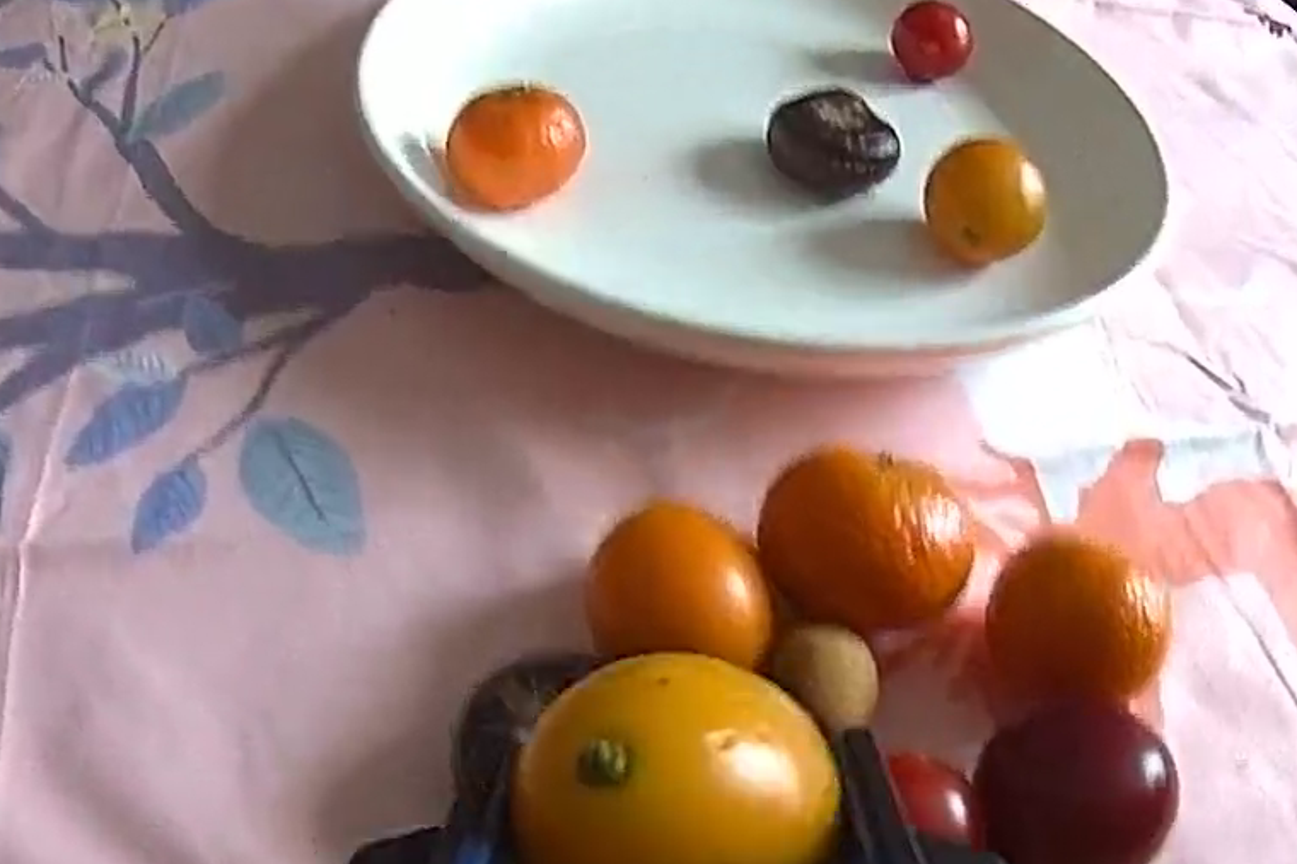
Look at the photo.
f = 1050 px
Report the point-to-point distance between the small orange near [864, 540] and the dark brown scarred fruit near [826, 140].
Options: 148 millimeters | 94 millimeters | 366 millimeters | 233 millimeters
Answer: 148 millimeters
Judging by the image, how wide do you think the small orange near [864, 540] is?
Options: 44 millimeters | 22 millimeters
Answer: 44 millimeters
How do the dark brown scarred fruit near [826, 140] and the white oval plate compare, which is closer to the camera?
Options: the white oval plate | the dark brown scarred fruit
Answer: the dark brown scarred fruit
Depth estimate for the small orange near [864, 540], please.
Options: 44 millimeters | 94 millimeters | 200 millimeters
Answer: 200 millimeters
